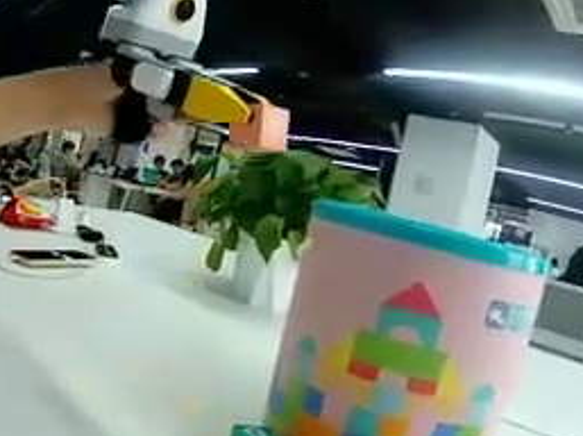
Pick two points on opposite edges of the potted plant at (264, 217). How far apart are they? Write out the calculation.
True size ~ 30.7 cm
Opposite edges: (208, 265), (329, 162)
Size in pixels = sqrt((329 - 208)**2 + (265 - 162)**2) = 159 px
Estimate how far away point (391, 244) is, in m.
0.30
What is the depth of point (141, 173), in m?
6.44
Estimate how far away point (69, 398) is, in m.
0.36
